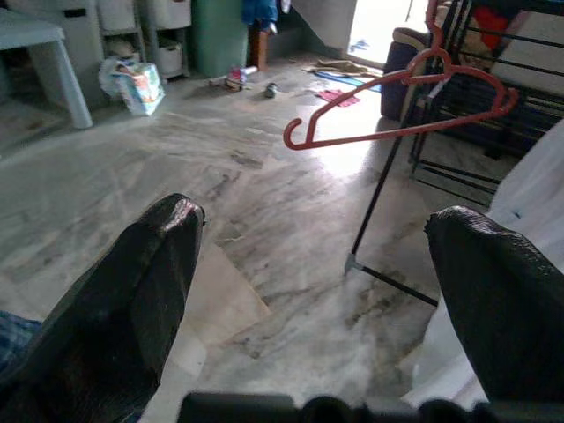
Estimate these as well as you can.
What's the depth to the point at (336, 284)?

1082 millimetres

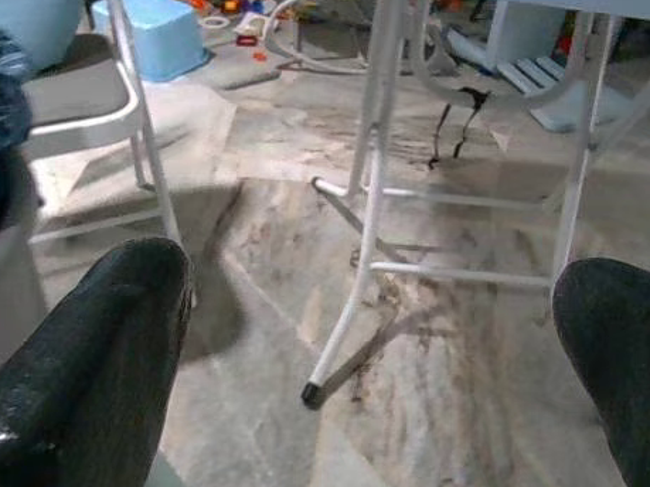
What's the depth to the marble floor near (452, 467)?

877 millimetres

